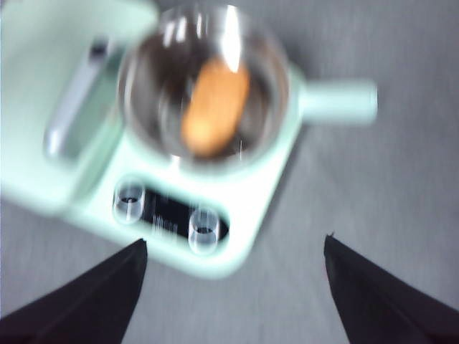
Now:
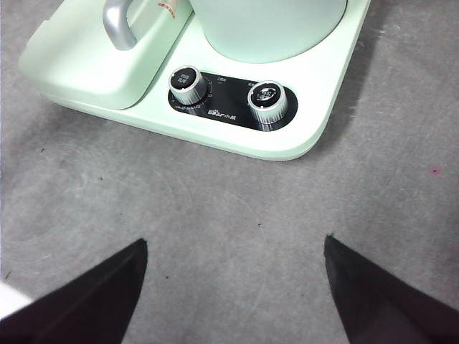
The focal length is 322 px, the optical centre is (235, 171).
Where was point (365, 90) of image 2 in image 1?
[286, 196]
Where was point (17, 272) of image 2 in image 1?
out of view
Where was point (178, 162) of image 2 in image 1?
[119, 244]
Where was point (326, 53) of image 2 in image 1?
[257, 184]
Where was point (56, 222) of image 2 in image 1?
[1, 293]
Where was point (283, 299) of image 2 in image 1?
out of view
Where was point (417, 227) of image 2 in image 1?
[305, 322]
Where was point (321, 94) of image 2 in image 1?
[249, 226]
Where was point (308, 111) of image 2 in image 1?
[237, 241]
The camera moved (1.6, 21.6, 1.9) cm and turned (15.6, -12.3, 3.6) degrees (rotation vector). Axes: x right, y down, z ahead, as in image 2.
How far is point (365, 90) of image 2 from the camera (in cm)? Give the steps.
Same point in image 1: (286, 196)
Lens distortion: small
Corrected for the turn = (286, 196) rotated by (-15.6, 12.3, -3.6) degrees = (371, 287)
Parallax in y = 287 - 90 = 197 px
Pixels from centre = 287 - 171 = 116 px
Depth = (focal length * move down - pixels from centre * move ahead) / parallax = (322 * 21.6 - 116 * 1.9) / 197 = (6955.2 - 220.4) / 197 = 6734.8 / 197 = 34.2 cm
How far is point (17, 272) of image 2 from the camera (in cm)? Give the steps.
Same point in image 1: out of view, so can't triangulate
Estimated depth ≈ 35.6 cm
